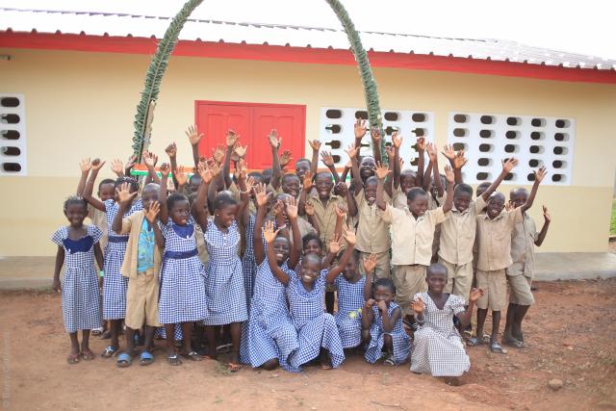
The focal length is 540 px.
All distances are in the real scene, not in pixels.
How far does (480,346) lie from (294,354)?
162cm

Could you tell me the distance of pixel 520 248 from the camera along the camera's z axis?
171 inches

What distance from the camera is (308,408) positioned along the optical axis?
2.99m

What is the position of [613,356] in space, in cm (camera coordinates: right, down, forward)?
(223, 110, 394)

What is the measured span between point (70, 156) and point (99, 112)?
2.14 ft

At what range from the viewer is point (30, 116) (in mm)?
6547

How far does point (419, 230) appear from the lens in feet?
13.3

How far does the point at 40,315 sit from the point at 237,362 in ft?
7.69

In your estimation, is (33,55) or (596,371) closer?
(596,371)

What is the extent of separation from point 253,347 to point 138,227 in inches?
44.0

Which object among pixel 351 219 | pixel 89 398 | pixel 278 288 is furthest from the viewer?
pixel 351 219

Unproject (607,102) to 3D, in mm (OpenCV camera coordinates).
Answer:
(4277, -1469, 7695)

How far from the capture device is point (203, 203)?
11.8ft

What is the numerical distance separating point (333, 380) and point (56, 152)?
489cm

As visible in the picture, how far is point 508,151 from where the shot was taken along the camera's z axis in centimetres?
773

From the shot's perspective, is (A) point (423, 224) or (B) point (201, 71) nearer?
(A) point (423, 224)

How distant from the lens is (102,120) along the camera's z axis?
21.7 feet

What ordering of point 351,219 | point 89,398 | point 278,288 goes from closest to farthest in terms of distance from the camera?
point 89,398, point 278,288, point 351,219

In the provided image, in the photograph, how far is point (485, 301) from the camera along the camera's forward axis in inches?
168

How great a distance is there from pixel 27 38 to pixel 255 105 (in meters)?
2.65

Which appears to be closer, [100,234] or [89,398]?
[89,398]

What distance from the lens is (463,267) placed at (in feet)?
13.7

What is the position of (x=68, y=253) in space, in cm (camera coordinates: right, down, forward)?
(-165, 33, 372)
